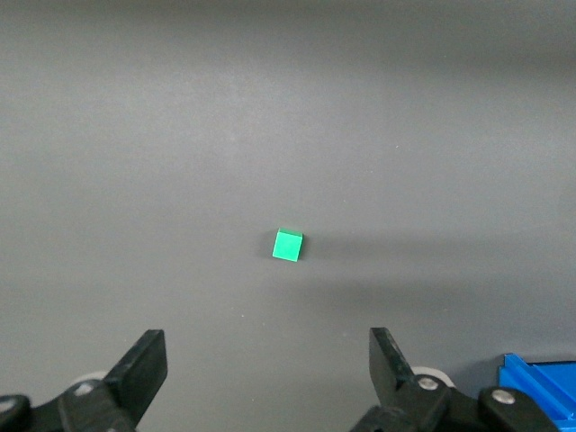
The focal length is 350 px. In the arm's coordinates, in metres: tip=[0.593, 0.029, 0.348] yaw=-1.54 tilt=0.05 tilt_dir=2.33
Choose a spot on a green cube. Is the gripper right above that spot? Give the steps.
Green cube: at (288, 245)
Going straight down, the gripper lands at: (293, 234)
Gap right in the image ≈ -0.007 m
Gap up in the image ≈ -0.016 m
Image right, in the arm's axes = (cos(yaw), sin(yaw)) = (cos(-1.54), sin(-1.54)) = (0.031, -1.000)
Image up, in the arm's axes = (-sin(yaw), cos(yaw)) = (1.000, 0.031)
Move = gap right · image right + gap up · image up = -0.007 · (0.031, -1.000) + (-0.016) · (1.000, 0.031) = (-0.016, 0.007) m
New position = tip + move = (0.593, 0.029) + (-0.016, 0.007) = (0.577, 0.036) m
Distance to move = √((-0.016)² + 0.007²) = 0.017 m
Lined up (within 0.02 m)? 0.017 < 0.02, so yes
